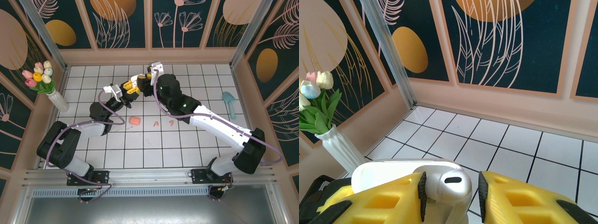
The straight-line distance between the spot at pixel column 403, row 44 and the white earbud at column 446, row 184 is 68.6 cm.
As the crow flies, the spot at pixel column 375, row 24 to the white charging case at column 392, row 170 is 69.7 cm.
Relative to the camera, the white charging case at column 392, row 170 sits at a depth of 9.6 cm.
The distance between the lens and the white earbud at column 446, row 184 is 8.8 cm.
